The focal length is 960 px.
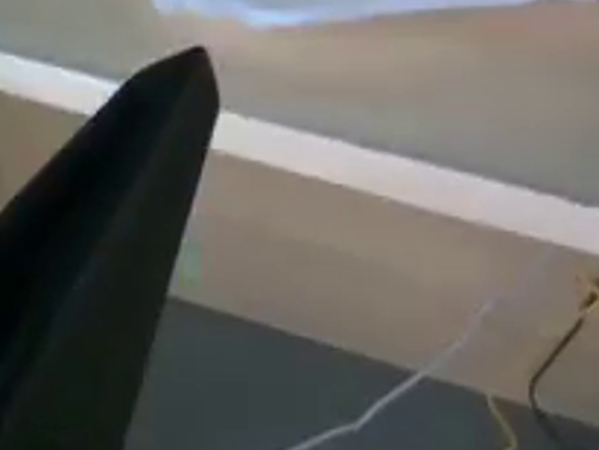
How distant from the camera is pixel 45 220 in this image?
0.10 metres

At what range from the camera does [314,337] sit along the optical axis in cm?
146.6

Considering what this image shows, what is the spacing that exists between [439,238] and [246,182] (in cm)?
26.1

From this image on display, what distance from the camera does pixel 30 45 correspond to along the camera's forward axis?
37.8cm

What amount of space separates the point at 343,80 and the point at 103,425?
25.4cm

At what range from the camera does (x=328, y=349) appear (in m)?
1.47

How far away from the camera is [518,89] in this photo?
1.066 feet

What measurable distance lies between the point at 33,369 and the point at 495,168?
237mm

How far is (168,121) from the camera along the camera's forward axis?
0.375ft

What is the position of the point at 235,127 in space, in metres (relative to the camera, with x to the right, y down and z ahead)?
(-0.020, -0.034, 0.342)

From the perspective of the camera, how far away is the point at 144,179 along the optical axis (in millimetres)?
107

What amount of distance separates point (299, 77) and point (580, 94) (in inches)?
3.87

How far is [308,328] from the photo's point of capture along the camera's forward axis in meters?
1.45

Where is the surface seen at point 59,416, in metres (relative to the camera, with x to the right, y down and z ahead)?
(-0.019, 0.015, 0.090)

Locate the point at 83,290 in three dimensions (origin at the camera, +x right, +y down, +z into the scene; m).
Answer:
(-0.018, 0.005, 0.093)

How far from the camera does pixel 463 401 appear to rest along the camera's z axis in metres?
1.36

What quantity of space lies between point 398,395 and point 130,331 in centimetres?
130.9
